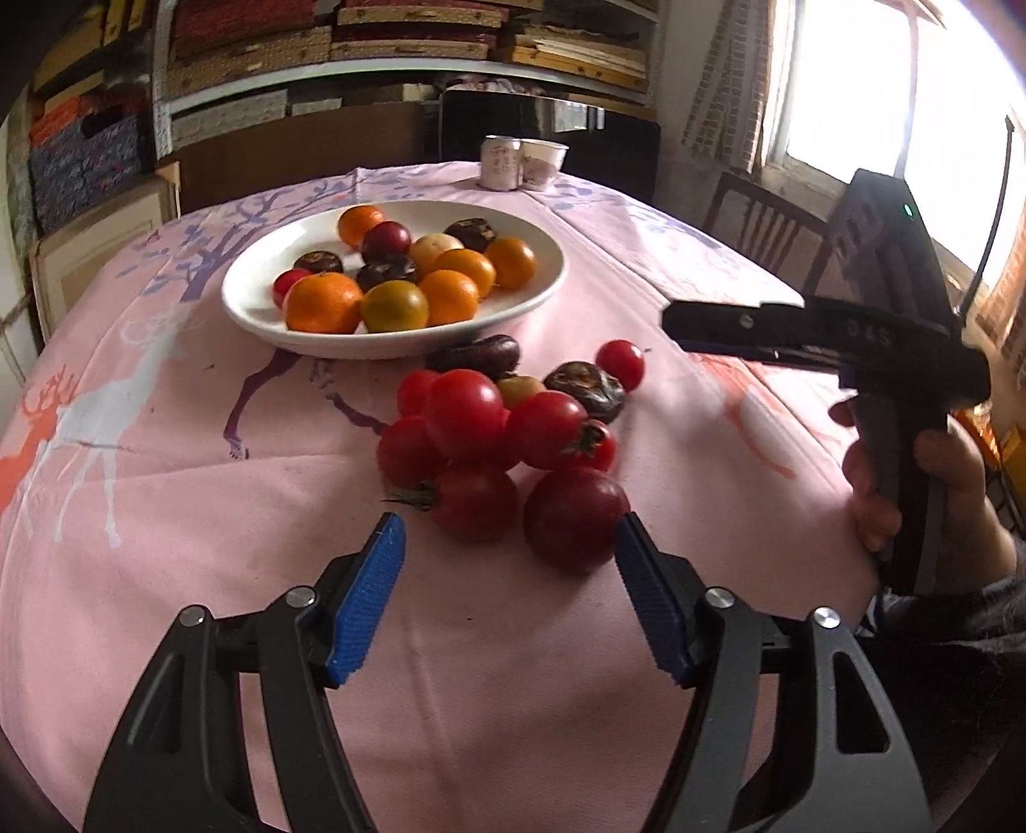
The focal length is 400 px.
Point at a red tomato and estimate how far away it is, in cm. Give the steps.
Pixel: (621, 359)
Endpoints: (604, 344), (642, 378)
Span in pixels = √((642 − 604)² + (378 − 344)²) = 51 px
Real span ≈ 2.8 cm
Depth = focal length × real span ÷ span in pixels = 400 × 2.8 ÷ 51 = 22.0 cm
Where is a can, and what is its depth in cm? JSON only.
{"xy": [500, 151], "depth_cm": 50.4}
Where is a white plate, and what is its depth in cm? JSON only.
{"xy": [247, 299], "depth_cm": 22.6}
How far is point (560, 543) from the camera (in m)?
0.126
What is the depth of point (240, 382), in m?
0.197
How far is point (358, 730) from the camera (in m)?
0.088
